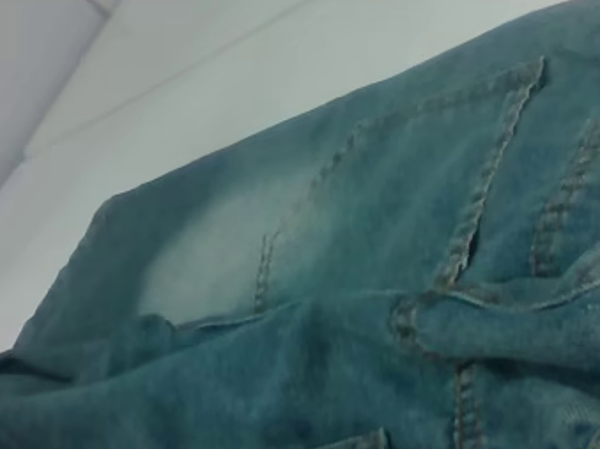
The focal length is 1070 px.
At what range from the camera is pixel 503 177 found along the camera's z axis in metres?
0.356

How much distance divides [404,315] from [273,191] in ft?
0.680

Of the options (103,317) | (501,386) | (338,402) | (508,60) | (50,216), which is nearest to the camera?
(501,386)

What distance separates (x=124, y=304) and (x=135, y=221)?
8.0 centimetres

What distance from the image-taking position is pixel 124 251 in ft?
2.039

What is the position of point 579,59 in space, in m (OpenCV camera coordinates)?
(0.094, -0.056, 0.362)

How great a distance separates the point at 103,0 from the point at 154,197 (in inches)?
20.48

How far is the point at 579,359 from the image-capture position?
26.3 cm

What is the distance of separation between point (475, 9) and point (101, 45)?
630mm

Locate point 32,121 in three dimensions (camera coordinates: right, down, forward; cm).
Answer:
(-25.4, -9.8, 103.2)

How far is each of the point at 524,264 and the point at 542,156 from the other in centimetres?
4.5

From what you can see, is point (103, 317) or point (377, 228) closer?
point (377, 228)

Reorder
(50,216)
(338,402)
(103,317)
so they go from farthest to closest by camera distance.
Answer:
(50,216) → (103,317) → (338,402)

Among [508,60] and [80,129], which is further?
[80,129]

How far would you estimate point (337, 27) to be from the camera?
1.962 feet

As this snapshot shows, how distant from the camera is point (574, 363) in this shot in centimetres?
26.4

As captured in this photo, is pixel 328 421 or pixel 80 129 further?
pixel 80 129

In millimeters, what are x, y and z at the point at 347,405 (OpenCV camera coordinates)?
(15, 56, 330)

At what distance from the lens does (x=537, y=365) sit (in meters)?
0.273

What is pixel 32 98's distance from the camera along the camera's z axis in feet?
3.395

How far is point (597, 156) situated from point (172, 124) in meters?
0.436

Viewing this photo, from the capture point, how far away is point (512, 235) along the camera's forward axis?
33.1 cm

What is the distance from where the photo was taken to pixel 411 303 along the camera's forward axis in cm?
30.9
